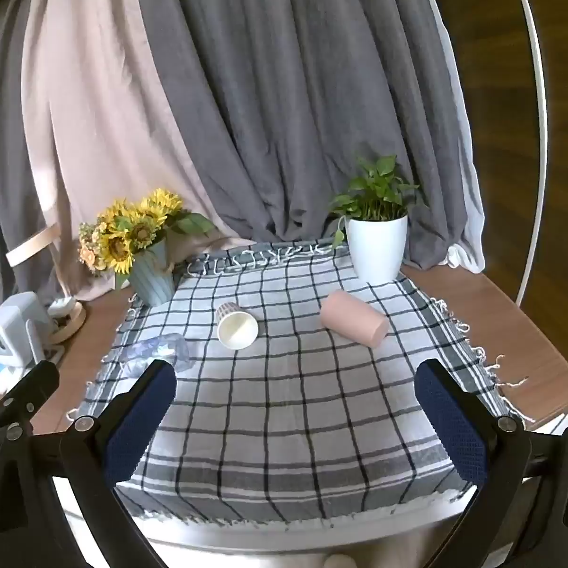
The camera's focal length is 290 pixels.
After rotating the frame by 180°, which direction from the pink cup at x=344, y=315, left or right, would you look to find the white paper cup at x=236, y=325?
right
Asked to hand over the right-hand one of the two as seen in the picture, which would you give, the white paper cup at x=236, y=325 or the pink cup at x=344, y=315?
the pink cup
